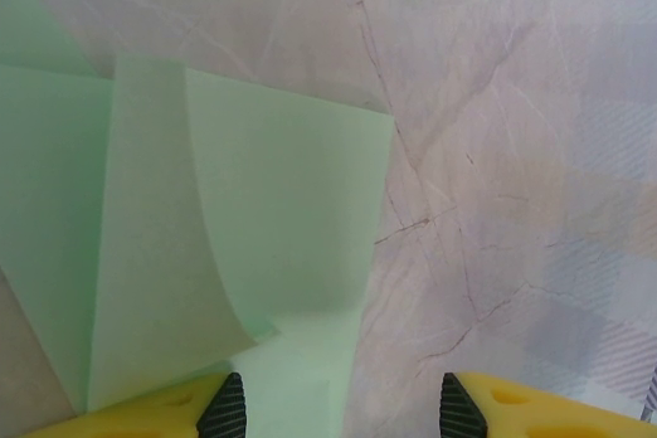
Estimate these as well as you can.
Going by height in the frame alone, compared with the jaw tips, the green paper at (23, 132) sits higher.
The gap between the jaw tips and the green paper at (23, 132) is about 3 in.
